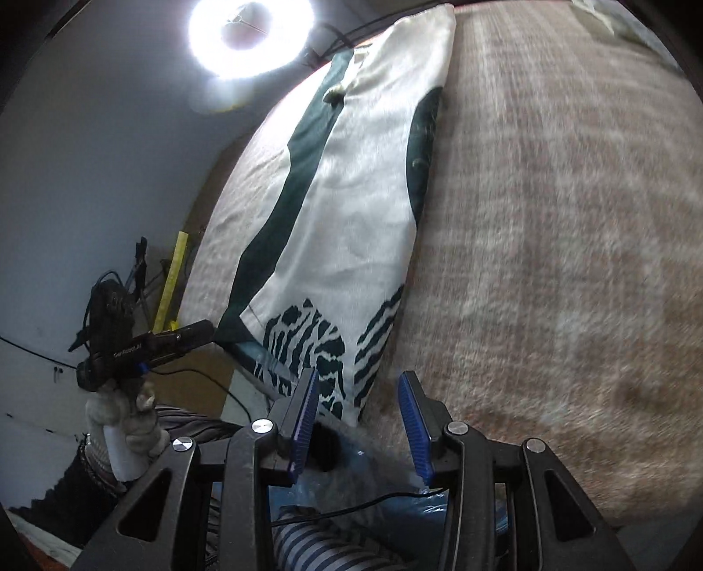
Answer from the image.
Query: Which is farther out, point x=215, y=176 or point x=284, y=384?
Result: Point x=215, y=176.
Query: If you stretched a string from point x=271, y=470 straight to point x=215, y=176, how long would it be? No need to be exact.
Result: About 95 inches.
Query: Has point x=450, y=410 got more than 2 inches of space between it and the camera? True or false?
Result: True.
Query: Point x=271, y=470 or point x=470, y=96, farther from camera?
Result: Point x=470, y=96.
